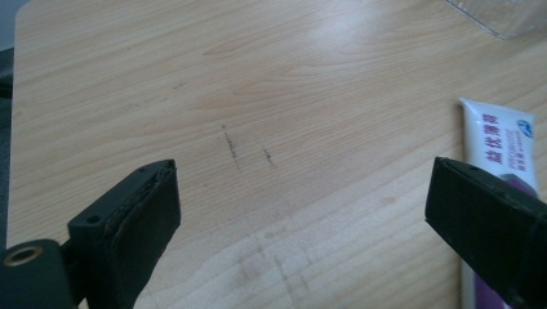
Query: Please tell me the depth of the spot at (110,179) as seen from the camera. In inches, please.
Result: 7.4 inches
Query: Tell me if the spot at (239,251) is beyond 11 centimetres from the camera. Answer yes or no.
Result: Yes
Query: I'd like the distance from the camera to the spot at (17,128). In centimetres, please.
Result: 21.8 centimetres
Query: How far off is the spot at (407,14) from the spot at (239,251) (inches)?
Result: 9.6 inches
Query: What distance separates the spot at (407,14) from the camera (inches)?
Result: 9.8 inches
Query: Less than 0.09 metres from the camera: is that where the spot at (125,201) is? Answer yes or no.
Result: Yes
